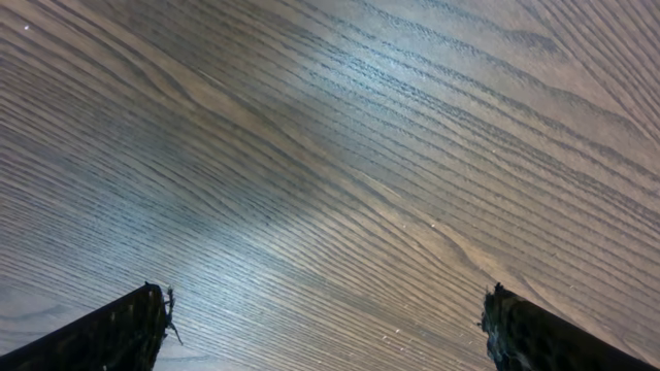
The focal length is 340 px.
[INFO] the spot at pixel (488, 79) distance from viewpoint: 186 millimeters
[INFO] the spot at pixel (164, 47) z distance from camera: 158 millimeters
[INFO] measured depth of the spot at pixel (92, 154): 171 millimeters
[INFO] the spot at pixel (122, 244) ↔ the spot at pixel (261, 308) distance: 93 millimeters
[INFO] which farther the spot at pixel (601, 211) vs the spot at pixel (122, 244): the spot at pixel (601, 211)
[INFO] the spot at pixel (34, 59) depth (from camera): 152 millimeters
